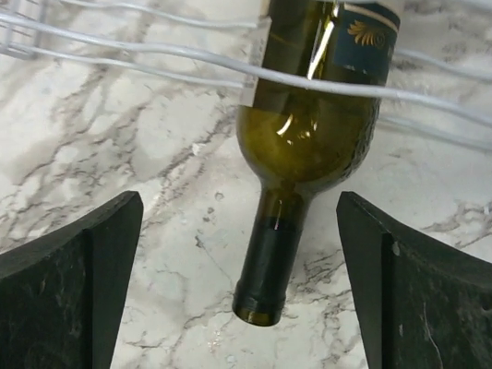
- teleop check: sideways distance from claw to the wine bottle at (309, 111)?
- 3.0 cm right.
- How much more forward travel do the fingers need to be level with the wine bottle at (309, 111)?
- 5.0 cm.
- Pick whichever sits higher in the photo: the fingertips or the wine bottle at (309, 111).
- The wine bottle at (309, 111).
